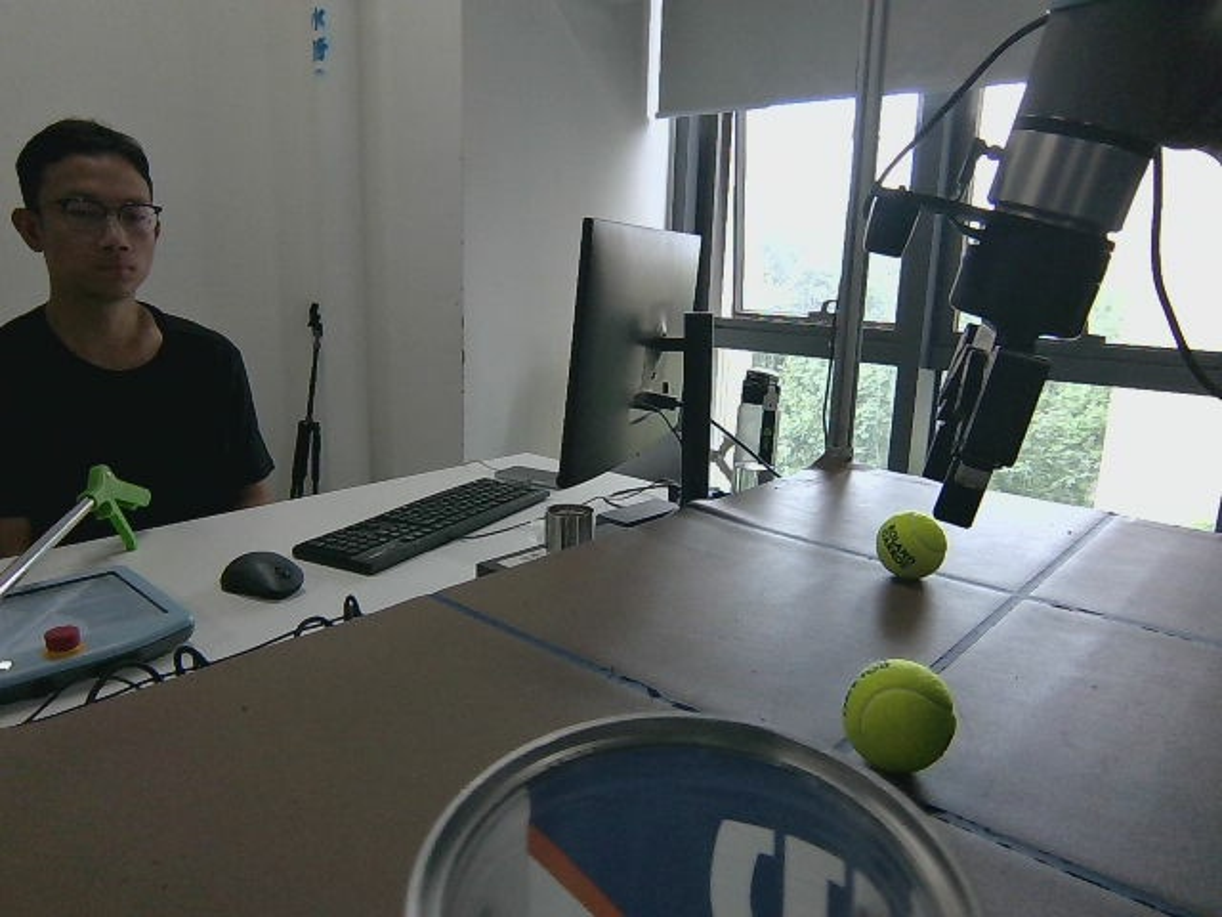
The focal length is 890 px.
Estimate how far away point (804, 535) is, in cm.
103.3
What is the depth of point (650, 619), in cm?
77.4
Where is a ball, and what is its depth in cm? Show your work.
Pixel: (898, 705)
Edge pixels: (899, 660), (899, 772)
Size in the image = 772 - 660 = 112 px
True size ~ 6.6 cm
Distance from the camera = focal length * true size / size in the image = 890 * 6.6 / 112 = 52.4 cm
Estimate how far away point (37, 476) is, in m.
1.27
